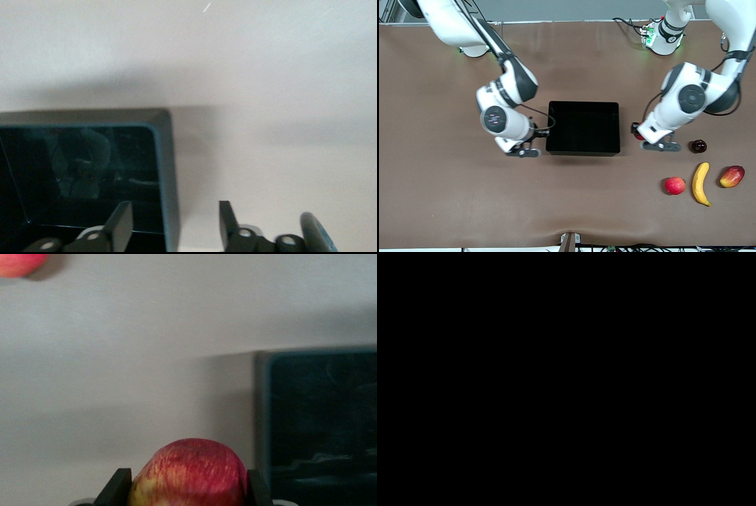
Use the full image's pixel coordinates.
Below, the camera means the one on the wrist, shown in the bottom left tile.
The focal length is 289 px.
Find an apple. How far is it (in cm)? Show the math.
Location: (185, 499)
Edge pixels: (128, 498), (247, 498)
Span in pixels = 247 - 128 = 119 px
Physical span ≈ 5.6 cm
Distance from the camera = focal length * physical span / span in pixels = 289 * 5.6 / 119 = 13.6 cm
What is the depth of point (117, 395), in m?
0.351
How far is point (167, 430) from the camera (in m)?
0.362
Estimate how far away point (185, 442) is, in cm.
16.1
